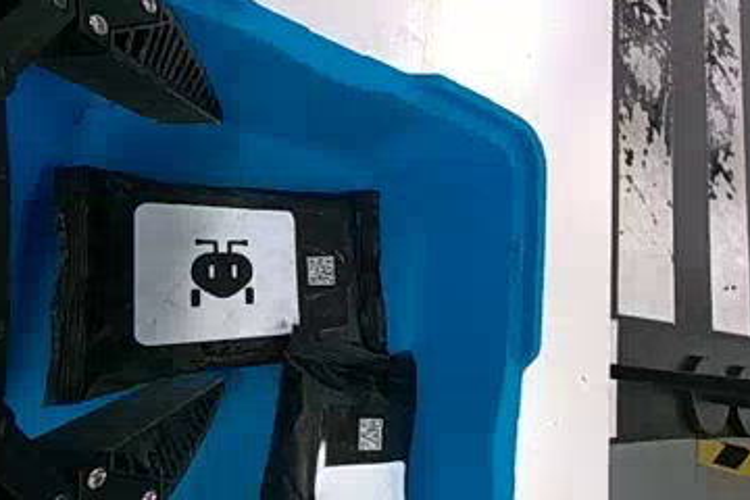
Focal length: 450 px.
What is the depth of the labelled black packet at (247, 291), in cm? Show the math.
Physical span ≈ 13.6 cm
Opposite edges: (57, 284), (382, 297)
Span in pixels = sqrt((382 - 57)^2 + (297 - 284)^2) = 325 px
Distance from the camera = focal length * physical span / span in pixels = 450 * 13.6 / 325 = 18.8 cm
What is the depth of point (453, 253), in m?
0.25
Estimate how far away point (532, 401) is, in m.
0.32
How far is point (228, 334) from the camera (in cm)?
19.2
